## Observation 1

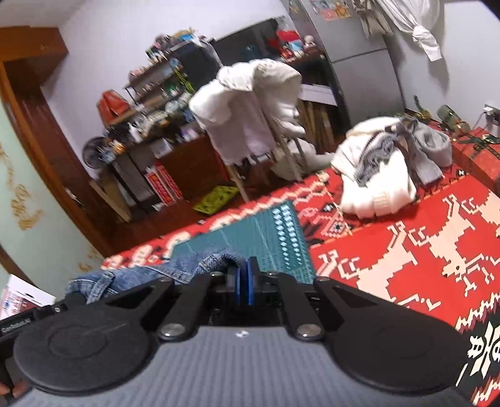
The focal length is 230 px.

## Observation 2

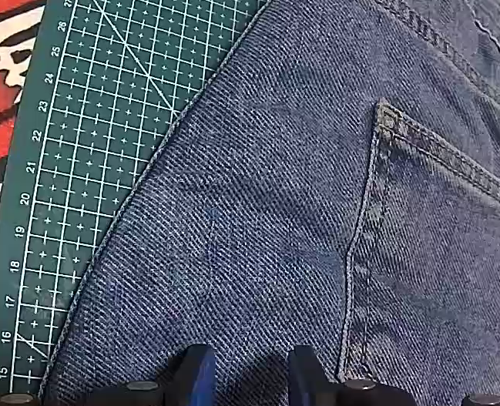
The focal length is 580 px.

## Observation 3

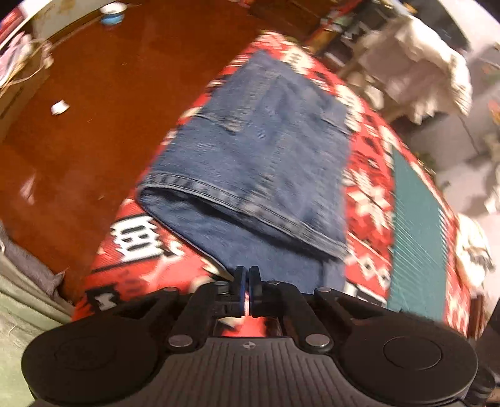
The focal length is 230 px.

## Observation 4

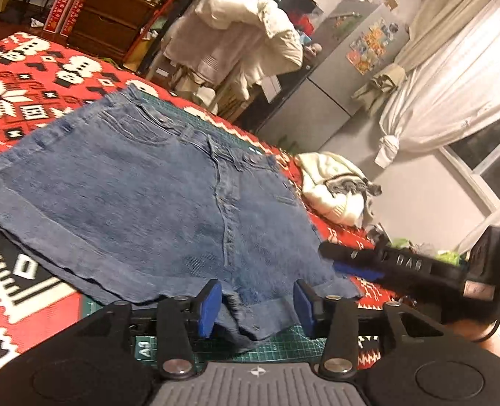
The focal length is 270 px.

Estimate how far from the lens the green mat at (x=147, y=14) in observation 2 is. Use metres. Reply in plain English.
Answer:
The camera's distance to the green mat at (x=147, y=14) in observation 2 comes out to 0.19 m.
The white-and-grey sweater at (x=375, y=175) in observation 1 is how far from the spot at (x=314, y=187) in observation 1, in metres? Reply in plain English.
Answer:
The straight-line distance between the spot at (x=314, y=187) in observation 1 and the white-and-grey sweater at (x=375, y=175) in observation 1 is 0.17 m.
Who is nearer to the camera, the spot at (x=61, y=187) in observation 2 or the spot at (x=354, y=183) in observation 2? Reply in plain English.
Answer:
For the spot at (x=61, y=187) in observation 2 versus the spot at (x=354, y=183) in observation 2, closer to the camera is the spot at (x=61, y=187) in observation 2.
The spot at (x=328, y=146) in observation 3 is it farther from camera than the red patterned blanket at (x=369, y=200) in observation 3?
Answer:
No.
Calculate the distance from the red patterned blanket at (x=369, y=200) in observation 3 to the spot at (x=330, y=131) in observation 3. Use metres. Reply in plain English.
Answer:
Measured in 3D, the distance from the red patterned blanket at (x=369, y=200) in observation 3 to the spot at (x=330, y=131) in observation 3 is 0.13 m.
